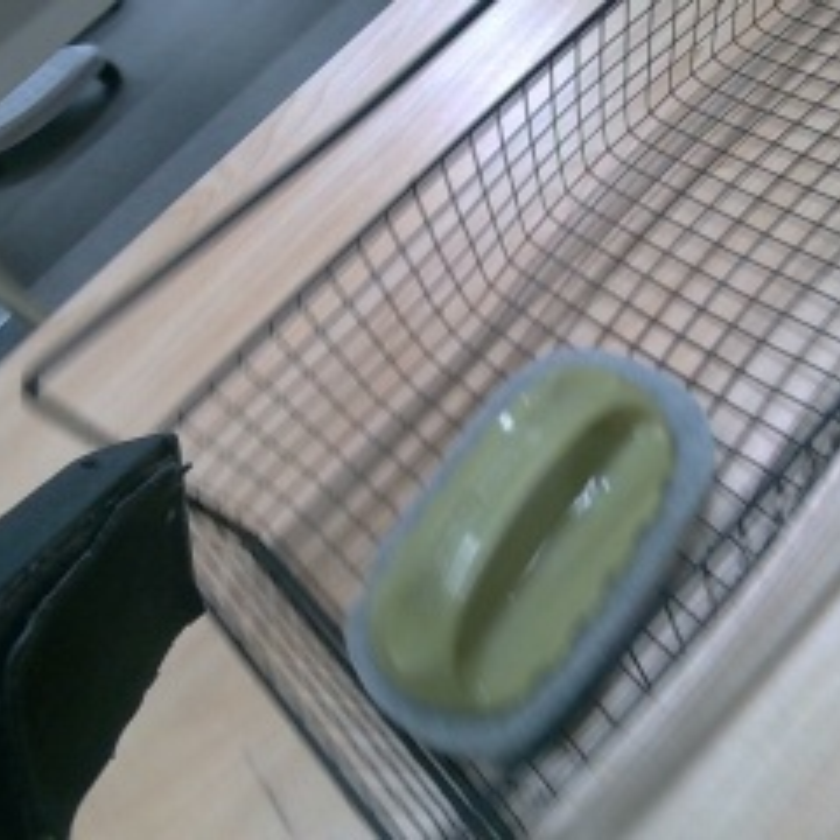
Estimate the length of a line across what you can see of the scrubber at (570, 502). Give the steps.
True size: about 13.5 cm
Endpoints: (405, 730), (662, 377)
Size in the image = sqrt((662 - 405)^2 + (730 - 377)^2) = 437 px
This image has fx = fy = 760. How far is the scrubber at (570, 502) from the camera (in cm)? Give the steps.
Depth = focal length * true size / size in the image = 760 * 13.5 / 437 = 23.5 cm
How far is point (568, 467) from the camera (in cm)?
21.8
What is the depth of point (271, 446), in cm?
31.4
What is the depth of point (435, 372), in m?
0.30
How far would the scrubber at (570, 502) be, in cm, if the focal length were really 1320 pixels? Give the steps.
Depth = focal length * true size / size in the image = 1320 * 13.5 / 437 = 40.8 cm
